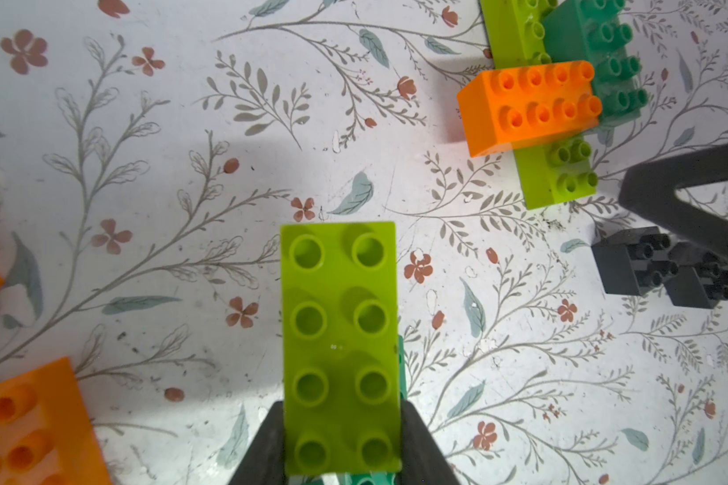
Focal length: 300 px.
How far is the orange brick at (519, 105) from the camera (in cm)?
15.0
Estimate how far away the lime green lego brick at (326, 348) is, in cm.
7.4
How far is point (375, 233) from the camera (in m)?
0.075
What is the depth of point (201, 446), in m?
0.129
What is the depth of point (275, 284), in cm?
14.0
